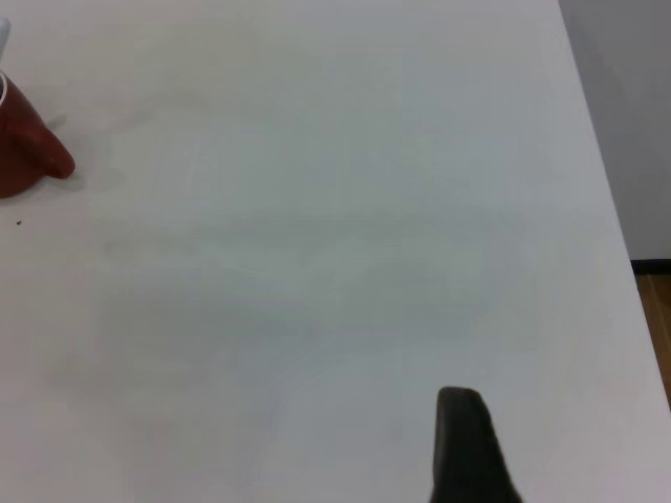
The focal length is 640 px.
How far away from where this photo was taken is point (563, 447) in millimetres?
377

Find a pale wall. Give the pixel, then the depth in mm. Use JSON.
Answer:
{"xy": [629, 105], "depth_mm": 793}

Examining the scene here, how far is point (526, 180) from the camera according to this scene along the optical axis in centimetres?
46.6

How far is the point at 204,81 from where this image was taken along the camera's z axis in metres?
0.498

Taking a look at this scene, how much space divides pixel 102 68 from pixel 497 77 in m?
0.311

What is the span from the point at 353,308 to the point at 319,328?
0.087ft

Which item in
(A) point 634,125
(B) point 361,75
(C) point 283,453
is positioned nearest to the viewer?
(C) point 283,453

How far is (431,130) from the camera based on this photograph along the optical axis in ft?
1.587

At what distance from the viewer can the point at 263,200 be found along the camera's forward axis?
1.472 ft

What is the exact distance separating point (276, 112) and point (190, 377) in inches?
8.37

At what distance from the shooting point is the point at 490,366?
39.9 cm

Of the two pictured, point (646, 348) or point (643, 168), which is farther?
point (643, 168)

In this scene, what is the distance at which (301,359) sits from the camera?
1.300ft

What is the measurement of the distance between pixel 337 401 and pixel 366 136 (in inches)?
7.97

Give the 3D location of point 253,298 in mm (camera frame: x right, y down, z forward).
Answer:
(-50, 27, 414)

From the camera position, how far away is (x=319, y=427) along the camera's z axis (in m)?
0.377

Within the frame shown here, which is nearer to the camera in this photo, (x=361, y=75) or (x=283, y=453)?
(x=283, y=453)

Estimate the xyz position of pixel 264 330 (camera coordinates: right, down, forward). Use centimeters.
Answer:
(-4.1, 4.7, 40.4)
